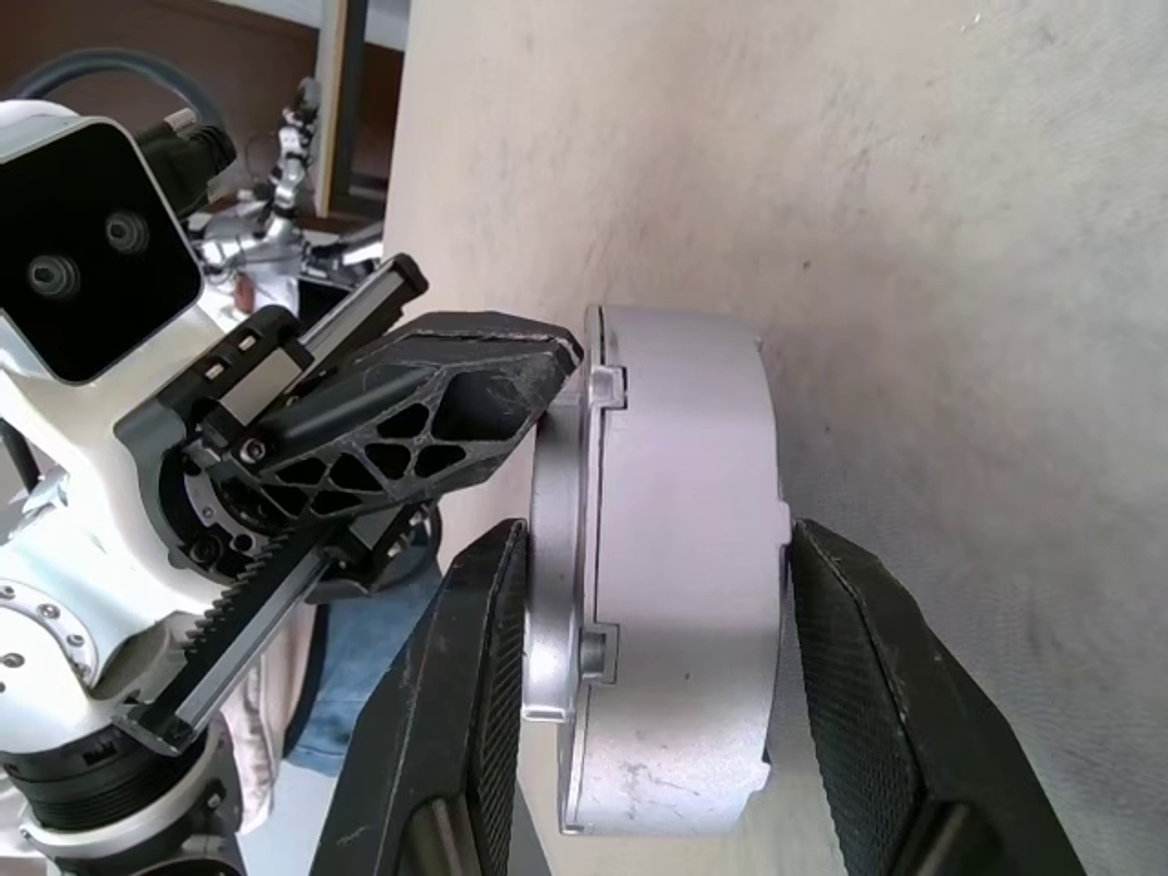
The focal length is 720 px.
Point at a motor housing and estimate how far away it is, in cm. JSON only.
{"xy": [685, 568], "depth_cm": 8.6}
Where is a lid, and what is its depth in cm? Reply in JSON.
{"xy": [553, 601], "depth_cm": 9.7}
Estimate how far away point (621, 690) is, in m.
0.088
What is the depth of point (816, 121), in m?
0.141
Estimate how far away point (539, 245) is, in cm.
28.4
